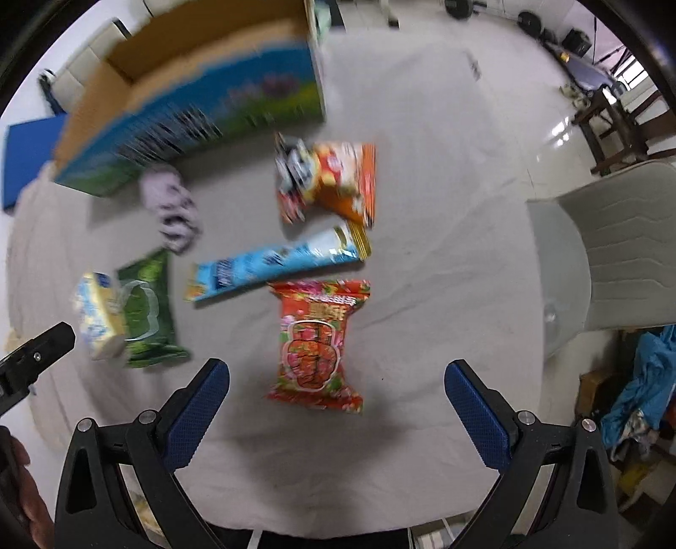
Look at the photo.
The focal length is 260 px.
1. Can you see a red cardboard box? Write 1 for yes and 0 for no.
0
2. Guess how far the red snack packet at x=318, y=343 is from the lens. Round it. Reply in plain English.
Estimated at 11 inches.
